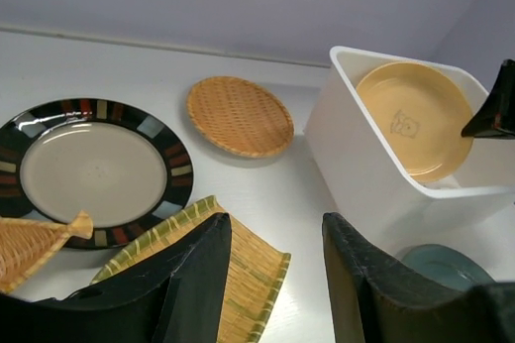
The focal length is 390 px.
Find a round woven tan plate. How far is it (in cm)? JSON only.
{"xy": [235, 112], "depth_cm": 62.8}
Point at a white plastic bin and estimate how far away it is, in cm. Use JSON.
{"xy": [389, 206], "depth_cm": 48.2}
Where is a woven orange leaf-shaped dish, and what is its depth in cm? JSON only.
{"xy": [11, 248], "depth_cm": 36.0}
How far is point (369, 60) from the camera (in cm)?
60.0
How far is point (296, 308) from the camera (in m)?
0.467
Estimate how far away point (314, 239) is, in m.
0.545
